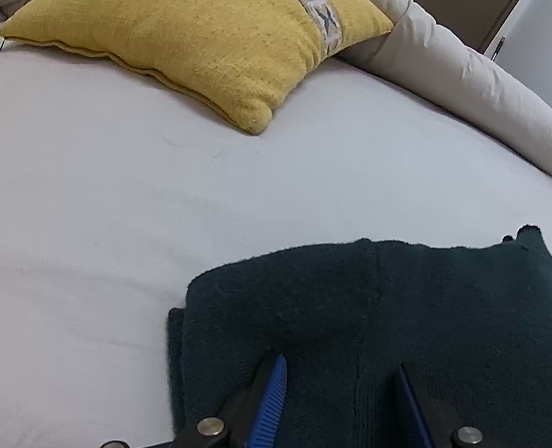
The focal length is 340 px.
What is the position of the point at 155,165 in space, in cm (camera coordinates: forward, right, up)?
(18.4, -7.0, 3.5)

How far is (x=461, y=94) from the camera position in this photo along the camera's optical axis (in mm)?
474

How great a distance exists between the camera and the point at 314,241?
6.84 inches

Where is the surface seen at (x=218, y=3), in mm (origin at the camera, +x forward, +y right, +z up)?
(246, -59, 195)

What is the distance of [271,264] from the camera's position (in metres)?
0.132

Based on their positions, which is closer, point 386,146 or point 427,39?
point 386,146

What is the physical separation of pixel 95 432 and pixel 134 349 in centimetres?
3.4

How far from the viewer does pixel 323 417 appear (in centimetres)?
10.1

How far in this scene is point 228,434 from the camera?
7.2cm

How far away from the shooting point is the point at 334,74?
1.416 feet

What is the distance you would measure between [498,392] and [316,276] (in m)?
0.095

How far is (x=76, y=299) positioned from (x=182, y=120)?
153 mm

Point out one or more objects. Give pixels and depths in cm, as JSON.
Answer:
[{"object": "yellow cushion", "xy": [193, 22], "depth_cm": 23.8}, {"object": "white bed", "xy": [61, 231], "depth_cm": 13.3}]

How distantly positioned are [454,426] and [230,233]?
4.94 inches

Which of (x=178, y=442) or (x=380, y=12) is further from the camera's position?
(x=380, y=12)

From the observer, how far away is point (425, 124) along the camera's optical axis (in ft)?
1.312

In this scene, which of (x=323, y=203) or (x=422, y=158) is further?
(x=422, y=158)

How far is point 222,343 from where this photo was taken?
11.1 centimetres
